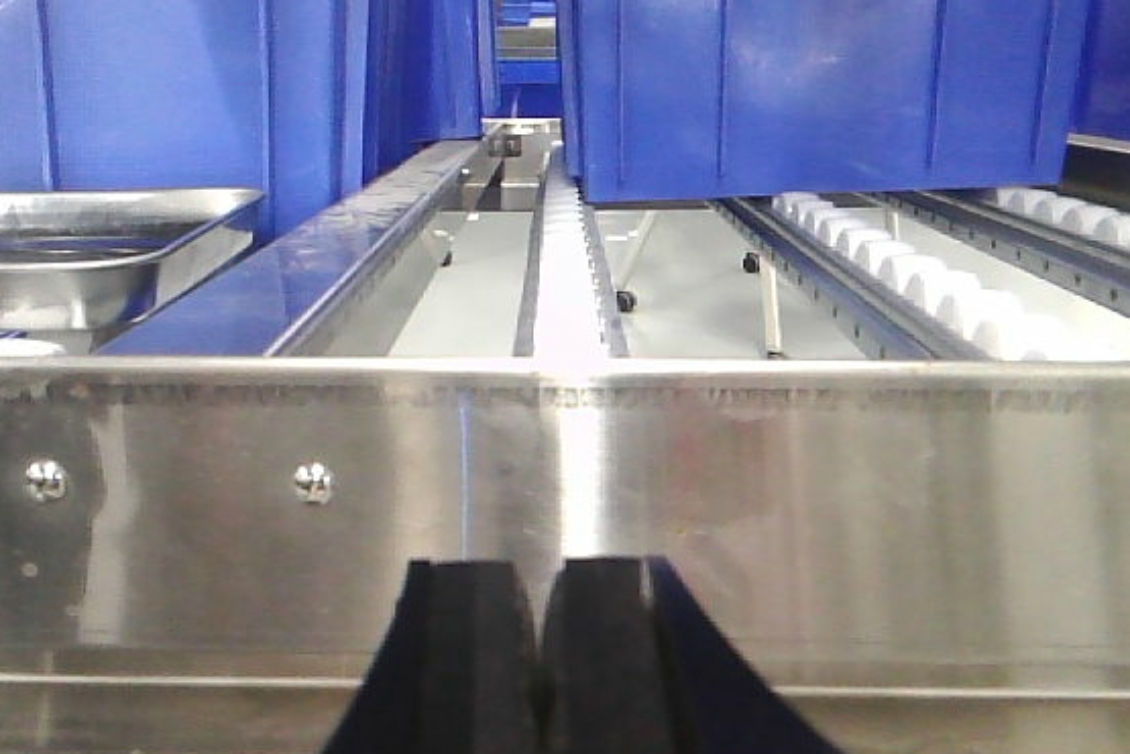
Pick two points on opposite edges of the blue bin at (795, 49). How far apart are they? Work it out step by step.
Physical span ≈ 33.1 cm
Edge pixels: (560, 49), (1080, 49)
Span in pixels = 1080 - 560 = 520 px
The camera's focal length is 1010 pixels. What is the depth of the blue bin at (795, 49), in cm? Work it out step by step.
Distance = focal length × physical span / span in pixels = 1010 × 33.1 / 520 = 64.3 cm
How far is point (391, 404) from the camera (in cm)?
20.9
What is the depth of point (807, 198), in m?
0.669
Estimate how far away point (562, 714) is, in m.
0.086
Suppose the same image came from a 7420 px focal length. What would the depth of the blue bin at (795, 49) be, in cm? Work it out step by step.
Distance = focal length × physical span / span in pixels = 7420 × 33.1 / 520 = 472.3 cm
